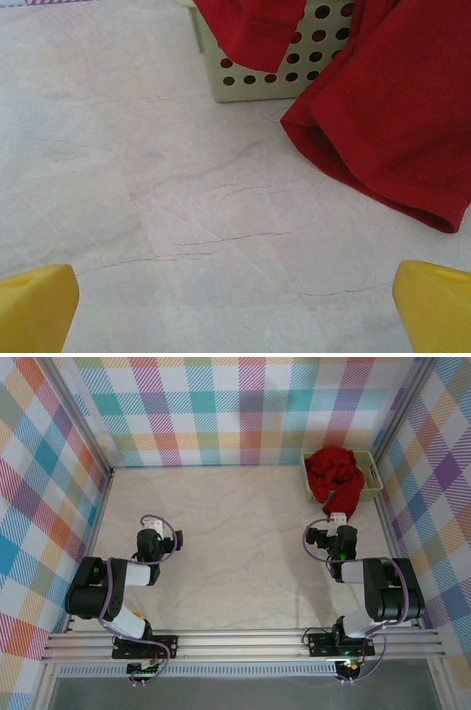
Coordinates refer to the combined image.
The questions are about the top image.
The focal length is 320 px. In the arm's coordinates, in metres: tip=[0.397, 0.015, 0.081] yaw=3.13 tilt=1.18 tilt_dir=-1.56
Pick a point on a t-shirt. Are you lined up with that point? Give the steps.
T-shirt: pixel (395, 119)
Spot straight below the gripper: (244, 335)
Error right in the picture ≈ 0.083 m
Error up in the picture ≈ 0.090 m
Picture right, in the arm's axes = (cos(yaw), sin(yaw)) = (cos(3.13), sin(3.13)) = (-1.000, 0.012)
Picture up, in the arm's axes = (-sin(yaw), cos(yaw)) = (-0.012, -1.000)
Move = error right * picture right + error up * picture up = 0.083 * (-1.000, 0.012) + 0.090 * (-0.012, -1.000) = (-0.084, -0.089) m
New position = tip + move = (0.397, 0.015) + (-0.084, -0.089) = (0.313, -0.074) m
Distance to move = sqrt((-0.084)^2 + (-0.089)^2) = 0.122 m
Lined up (within 0.02 m)? 0.122 >= 0.02, so no
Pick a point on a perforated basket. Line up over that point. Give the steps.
Perforated basket: pixel (238, 90)
Spot straight below the gripper: (244, 335)
Error right in the picture ≈ 0.001 m
Error up in the picture ≈ 0.158 m
Picture right, in the arm's axes = (cos(yaw), sin(yaw)) = (cos(3.13), sin(3.13)) = (-1.000, 0.012)
Picture up, in the arm's axes = (-sin(yaw), cos(yaw)) = (-0.012, -1.000)
Move = error right * picture right + error up * picture up = 0.001 * (-1.000, 0.012) + 0.158 * (-0.012, -1.000) = (-0.003, -0.158) m
New position = tip + move = (0.397, 0.015) + (-0.003, -0.158) = (0.394, -0.143) m
Distance to move = sqrt((-0.003)^2 + (-0.158)^2) = 0.158 m
Lined up already (within 0.02 m)? 0.158 >= 0.02, so no
